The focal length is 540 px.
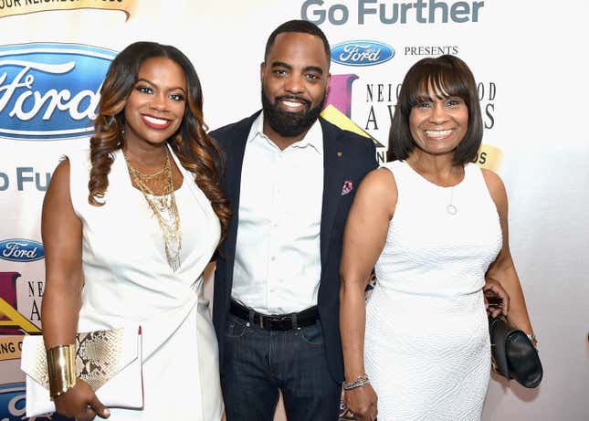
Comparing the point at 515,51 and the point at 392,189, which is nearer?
the point at 392,189

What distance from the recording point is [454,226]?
1771 mm

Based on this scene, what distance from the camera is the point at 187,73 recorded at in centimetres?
176

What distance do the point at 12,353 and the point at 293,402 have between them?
5.76 feet

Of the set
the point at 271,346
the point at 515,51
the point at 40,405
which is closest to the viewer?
the point at 40,405

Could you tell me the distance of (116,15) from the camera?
2.70m

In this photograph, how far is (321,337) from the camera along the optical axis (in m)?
2.00

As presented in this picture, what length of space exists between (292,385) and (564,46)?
6.70ft

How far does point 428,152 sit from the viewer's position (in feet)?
6.11

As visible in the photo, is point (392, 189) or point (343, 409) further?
point (343, 409)

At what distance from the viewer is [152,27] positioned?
8.85 feet

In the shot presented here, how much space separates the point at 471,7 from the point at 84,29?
6.27ft

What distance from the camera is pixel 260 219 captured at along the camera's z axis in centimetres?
199

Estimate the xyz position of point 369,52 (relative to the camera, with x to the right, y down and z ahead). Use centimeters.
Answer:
(37, -78, 266)

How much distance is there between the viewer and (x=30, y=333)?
289 centimetres

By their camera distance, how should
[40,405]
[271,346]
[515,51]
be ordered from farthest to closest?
[515,51] > [271,346] > [40,405]

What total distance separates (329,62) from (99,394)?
4.62ft

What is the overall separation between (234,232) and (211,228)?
185mm

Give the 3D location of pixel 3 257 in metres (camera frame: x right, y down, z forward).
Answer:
(-1.54, 0.25, 2.87)

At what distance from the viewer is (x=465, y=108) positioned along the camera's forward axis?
5.91ft

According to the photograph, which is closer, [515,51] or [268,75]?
[268,75]

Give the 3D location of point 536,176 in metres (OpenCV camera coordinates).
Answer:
(1.21, -0.17, 2.71)

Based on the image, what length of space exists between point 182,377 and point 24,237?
1612 mm
